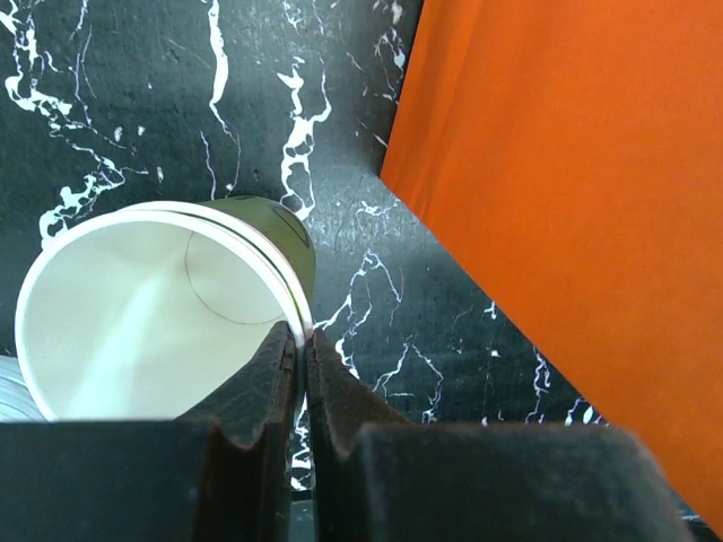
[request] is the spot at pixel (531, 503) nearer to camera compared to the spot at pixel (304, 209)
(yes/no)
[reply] yes
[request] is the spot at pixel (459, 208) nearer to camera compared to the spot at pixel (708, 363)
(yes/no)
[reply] no
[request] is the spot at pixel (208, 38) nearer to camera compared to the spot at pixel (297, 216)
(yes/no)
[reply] yes
